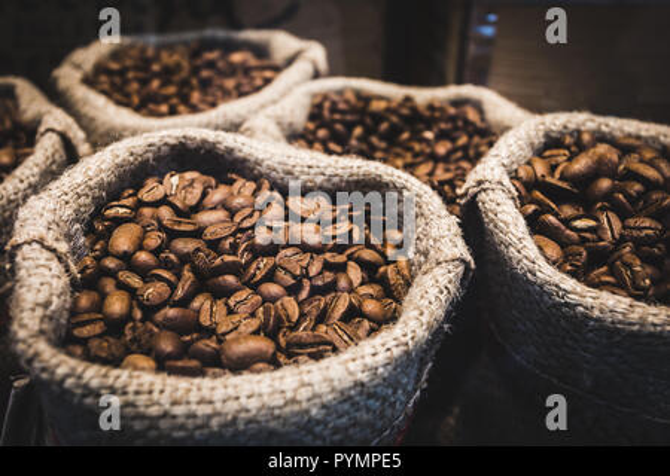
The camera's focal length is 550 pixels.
| the brown coffee bean near (246, 351) actual length | 13 millimetres |
| line length the brown coffee bean near (246, 351) to the pile of coffee beans near (230, 278) | 24 millimetres |
| viewer distance to the brown coffee bean near (246, 351) | 129 millimetres |
| length estimate for the pile of coffee beans near (230, 278) | 88 millimetres |
